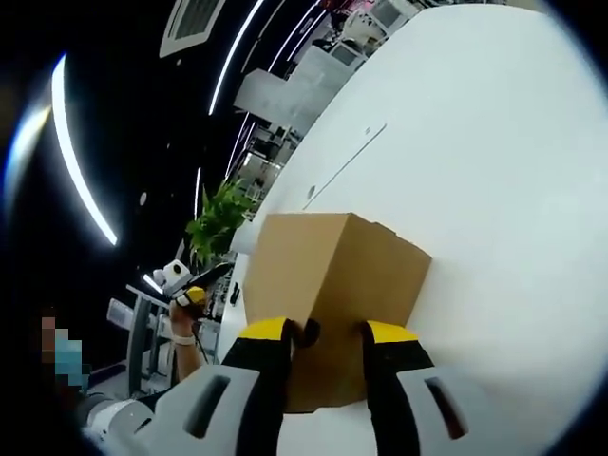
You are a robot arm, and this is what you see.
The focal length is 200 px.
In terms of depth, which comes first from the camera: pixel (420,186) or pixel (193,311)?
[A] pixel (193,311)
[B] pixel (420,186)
B
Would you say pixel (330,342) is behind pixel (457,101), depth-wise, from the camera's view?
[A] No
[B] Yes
A
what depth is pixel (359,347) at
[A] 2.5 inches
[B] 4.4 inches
B
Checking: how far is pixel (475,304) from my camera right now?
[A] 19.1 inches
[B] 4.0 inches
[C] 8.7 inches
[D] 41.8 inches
B
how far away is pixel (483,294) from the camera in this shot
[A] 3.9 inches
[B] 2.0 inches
A
